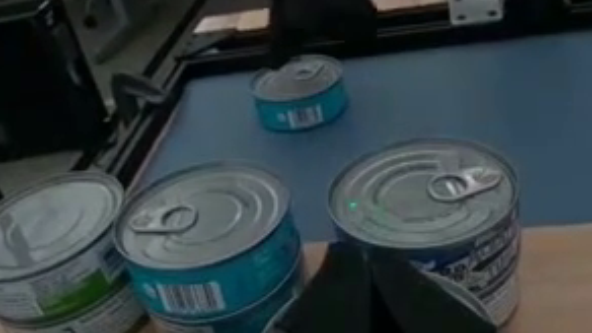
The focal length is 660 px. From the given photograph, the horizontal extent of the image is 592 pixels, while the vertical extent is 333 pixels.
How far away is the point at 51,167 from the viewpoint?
241.1 cm

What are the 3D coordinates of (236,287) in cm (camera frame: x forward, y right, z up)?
(29.4, -2.7, -5.4)

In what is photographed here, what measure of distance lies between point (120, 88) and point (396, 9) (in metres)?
0.313

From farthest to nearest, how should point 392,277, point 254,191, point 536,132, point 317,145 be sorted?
point 317,145
point 536,132
point 254,191
point 392,277

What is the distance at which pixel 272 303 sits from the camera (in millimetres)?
308

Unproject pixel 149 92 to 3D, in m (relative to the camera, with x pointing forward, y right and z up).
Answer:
(0.655, -0.145, 0.073)

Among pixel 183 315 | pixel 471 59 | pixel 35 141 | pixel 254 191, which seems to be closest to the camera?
pixel 183 315

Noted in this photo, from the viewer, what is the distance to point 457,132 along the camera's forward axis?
1.732 feet

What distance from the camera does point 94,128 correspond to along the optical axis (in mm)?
2482

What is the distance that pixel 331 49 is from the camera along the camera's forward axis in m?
0.689

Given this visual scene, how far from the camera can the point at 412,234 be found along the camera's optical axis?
0.276m

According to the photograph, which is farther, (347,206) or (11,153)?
(11,153)

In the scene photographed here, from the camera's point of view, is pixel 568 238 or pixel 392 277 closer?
pixel 392 277

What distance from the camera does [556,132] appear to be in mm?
498

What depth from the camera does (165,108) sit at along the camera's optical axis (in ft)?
2.149

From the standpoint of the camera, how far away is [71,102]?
242.1cm

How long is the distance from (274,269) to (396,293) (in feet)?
0.721

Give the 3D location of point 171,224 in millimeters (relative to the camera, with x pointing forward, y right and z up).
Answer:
(321, -60, -28)

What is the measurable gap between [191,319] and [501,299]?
0.459 ft

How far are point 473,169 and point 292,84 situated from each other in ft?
1.004

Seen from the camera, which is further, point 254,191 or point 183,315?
point 254,191

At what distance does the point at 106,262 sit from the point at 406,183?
151 mm
